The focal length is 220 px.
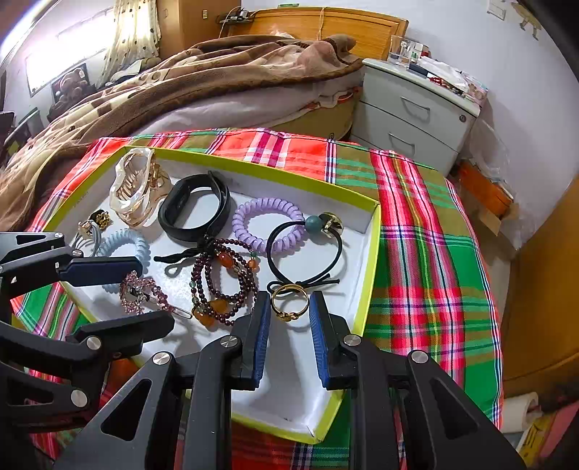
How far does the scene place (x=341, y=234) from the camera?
0.154m

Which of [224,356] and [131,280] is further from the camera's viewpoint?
[131,280]

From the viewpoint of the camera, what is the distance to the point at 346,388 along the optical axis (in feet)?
0.218

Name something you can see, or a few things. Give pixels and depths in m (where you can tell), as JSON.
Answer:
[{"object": "grey drawer cabinet", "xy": [416, 112], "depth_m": 0.514}, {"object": "pink rhinestone hair clip", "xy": [143, 293], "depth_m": 0.109}, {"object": "gold ring", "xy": [290, 306]}, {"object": "plaid cloth", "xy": [427, 235], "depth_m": 0.170}, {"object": "brown blanket", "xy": [181, 83], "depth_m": 0.384}]

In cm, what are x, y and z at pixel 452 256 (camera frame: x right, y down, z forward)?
(14.5, 1.2, 15.8)

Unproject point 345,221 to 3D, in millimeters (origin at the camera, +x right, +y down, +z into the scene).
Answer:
(43, -16, 165)

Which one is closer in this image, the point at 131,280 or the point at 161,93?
the point at 131,280

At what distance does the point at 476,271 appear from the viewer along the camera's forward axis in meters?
0.149

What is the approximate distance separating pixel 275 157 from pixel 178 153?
3.82 inches

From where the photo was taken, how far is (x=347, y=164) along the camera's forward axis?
218 millimetres

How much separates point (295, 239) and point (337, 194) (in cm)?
4.4

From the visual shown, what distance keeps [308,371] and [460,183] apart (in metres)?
0.934

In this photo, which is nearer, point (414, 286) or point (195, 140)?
point (414, 286)

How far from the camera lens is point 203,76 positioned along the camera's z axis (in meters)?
0.405

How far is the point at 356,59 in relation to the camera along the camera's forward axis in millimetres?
582

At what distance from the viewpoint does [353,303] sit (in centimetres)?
12.5

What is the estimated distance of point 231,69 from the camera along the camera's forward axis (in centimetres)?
43.1

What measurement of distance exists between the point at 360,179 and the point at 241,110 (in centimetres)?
38.2
